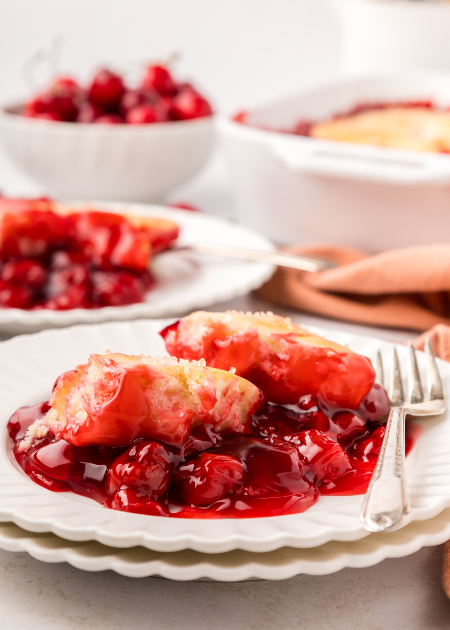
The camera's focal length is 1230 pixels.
The image puts the fork tine at pixel (433, 375) at a depth of 51 centimeters.
In real life, the cherry cobbler serving at pixel (210, 421) is about 13 centimeters long.
